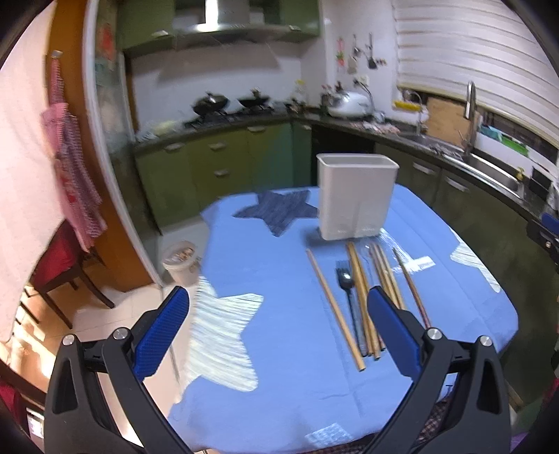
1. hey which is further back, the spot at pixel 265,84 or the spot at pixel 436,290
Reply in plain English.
The spot at pixel 265,84 is further away.
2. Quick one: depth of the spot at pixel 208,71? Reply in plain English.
I'd estimate 1.54 meters.
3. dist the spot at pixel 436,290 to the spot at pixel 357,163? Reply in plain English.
About 0.28 meters.
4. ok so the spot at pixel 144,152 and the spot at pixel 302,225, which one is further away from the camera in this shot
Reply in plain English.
The spot at pixel 144,152 lies farther out.
